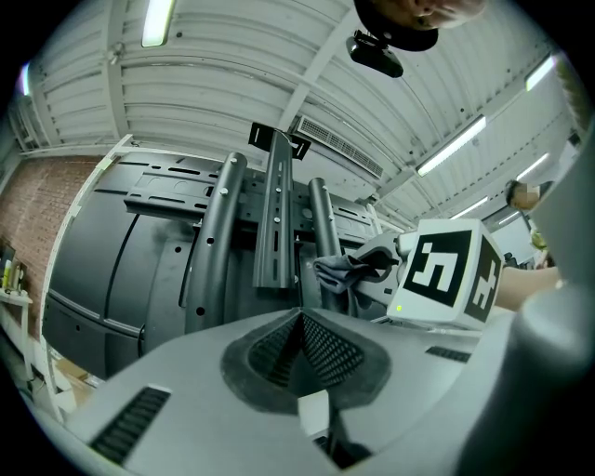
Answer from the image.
Input: How far does the camera sit from the point at (305,135)? Measure in cm. Digits only.
Output: 115.6
Input: By how much does the camera's distance to the point at (321,274) exceed its distance to the point at (406,271)? Measure in cm. Digits only.
Output: 10.0
Input: In this picture, how far from the camera is the point at (288,151)? Measure in cm. Digits only.
Output: 42.8
